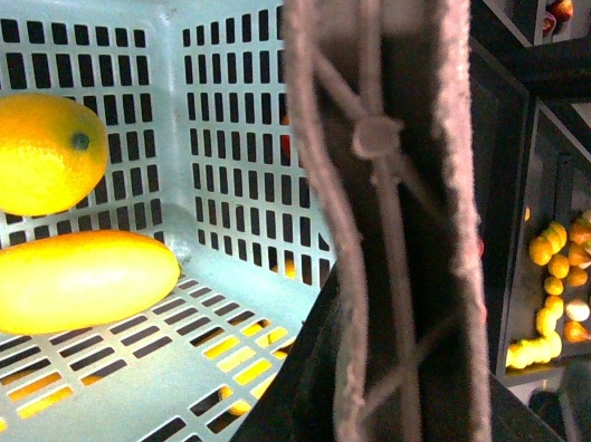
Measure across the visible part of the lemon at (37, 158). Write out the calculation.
Physical size ≈ 6.5 cm
Endpoints: (37, 93), (37, 215)
Size in pixels = 215 - 93 = 122 px
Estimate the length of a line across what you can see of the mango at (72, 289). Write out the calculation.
Physical size ≈ 5.6 cm
Endpoints: (62, 234), (80, 329)
Size in pixels = √((80 - 62)² + (329 - 234)²) = 97 px
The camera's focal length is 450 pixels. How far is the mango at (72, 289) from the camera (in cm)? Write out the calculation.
Distance from the camera = focal length × physical size / size in pixels = 450 × 5.6 / 97 = 26.0 cm
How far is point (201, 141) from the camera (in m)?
0.325
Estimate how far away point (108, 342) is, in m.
0.269
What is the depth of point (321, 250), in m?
0.271
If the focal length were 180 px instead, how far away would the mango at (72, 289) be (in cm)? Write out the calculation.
Distance from the camera = focal length × physical size / size in pixels = 180 × 5.6 / 97 = 10.4 cm
